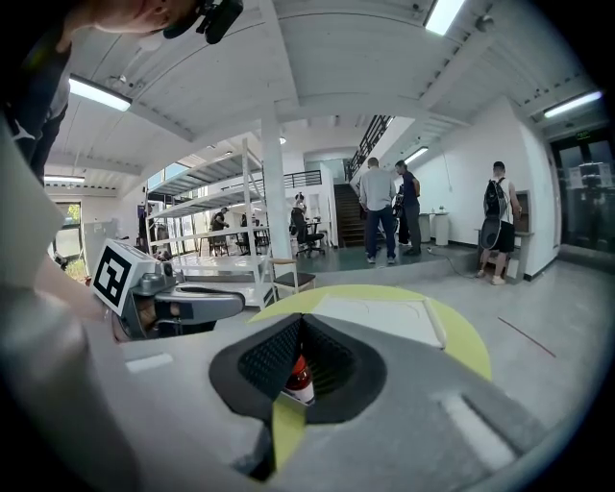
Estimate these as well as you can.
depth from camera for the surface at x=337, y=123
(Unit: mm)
6179 mm.
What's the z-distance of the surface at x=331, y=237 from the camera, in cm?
404.1 cm.
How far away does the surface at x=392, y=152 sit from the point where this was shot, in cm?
303.5 cm.
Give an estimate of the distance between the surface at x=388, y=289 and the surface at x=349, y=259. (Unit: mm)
2132 mm.
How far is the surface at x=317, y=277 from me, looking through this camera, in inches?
80.0 in.
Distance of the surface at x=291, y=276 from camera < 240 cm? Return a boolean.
True
